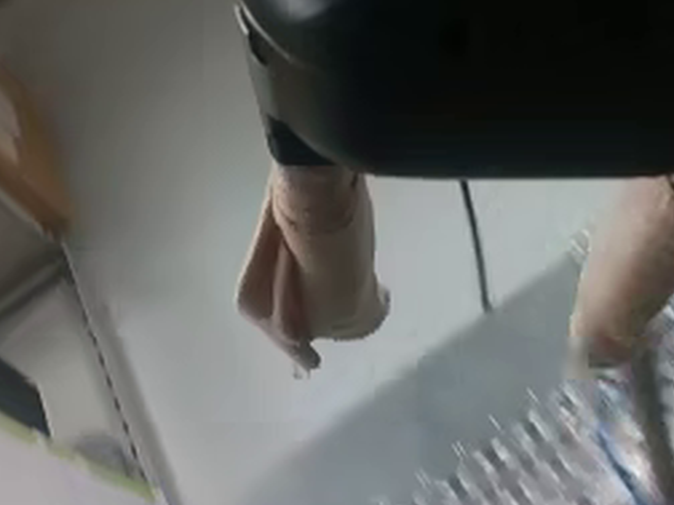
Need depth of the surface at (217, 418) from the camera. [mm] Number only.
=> 1264
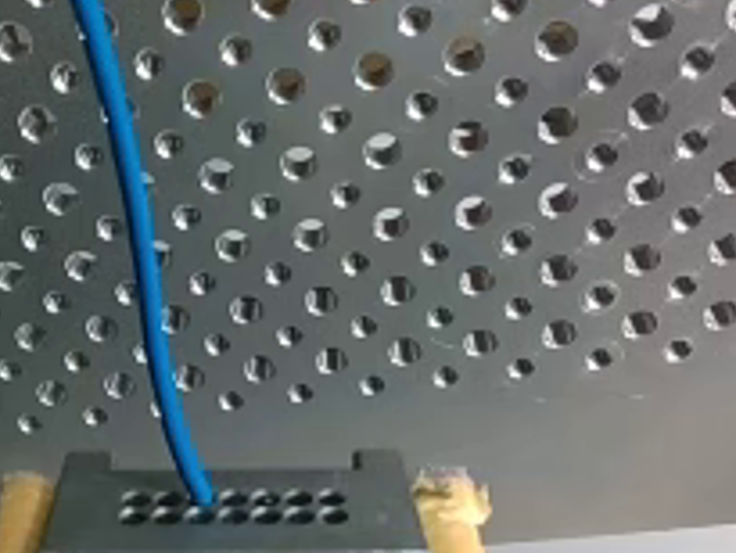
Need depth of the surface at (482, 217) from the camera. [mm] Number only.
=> 275
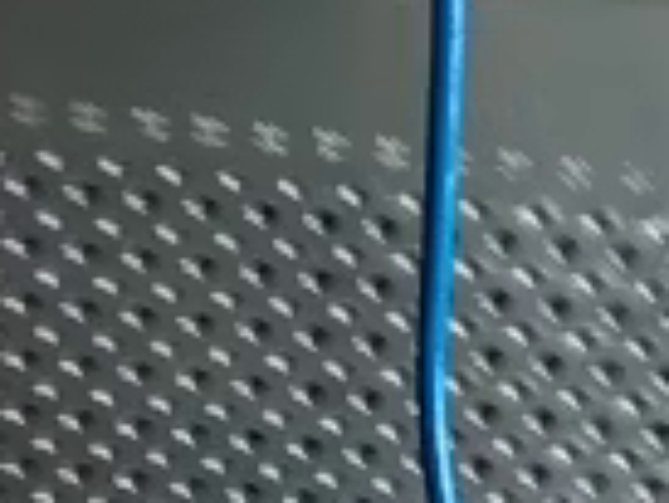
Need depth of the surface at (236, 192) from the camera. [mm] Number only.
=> 497
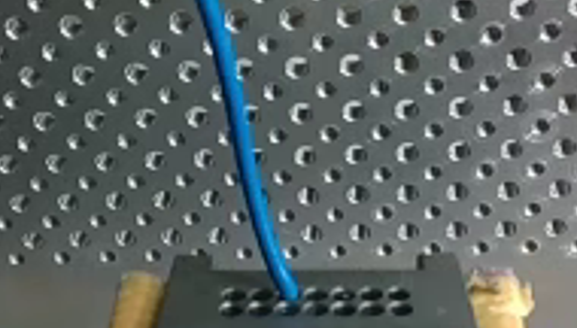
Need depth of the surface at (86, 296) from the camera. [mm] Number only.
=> 409
